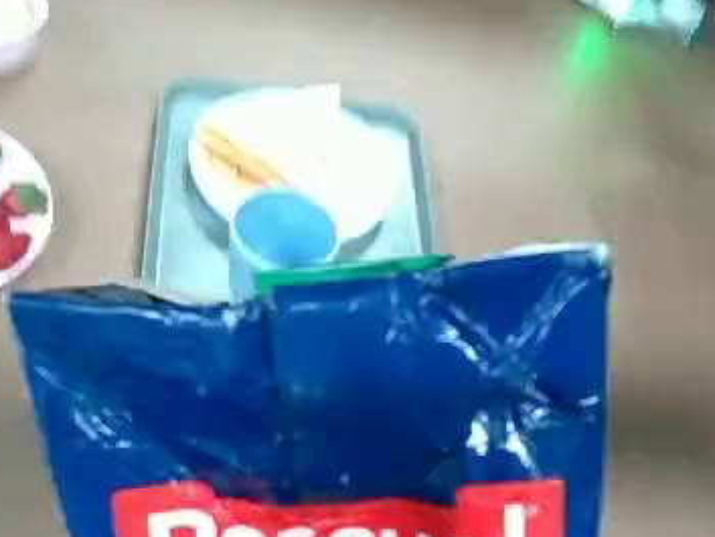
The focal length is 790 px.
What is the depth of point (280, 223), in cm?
59.9
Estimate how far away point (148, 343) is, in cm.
8.0
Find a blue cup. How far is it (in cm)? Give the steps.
Pixel: (282, 229)
Edges: (228, 255), (326, 212)
Apparent size = √((326 − 228)² + (255 − 212)²) = 107 px
Actual size ≈ 8.1 cm
Depth = focal length × actual size / apparent size = 790 × 8.1 / 107 = 59.8 cm
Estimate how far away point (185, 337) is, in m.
0.080
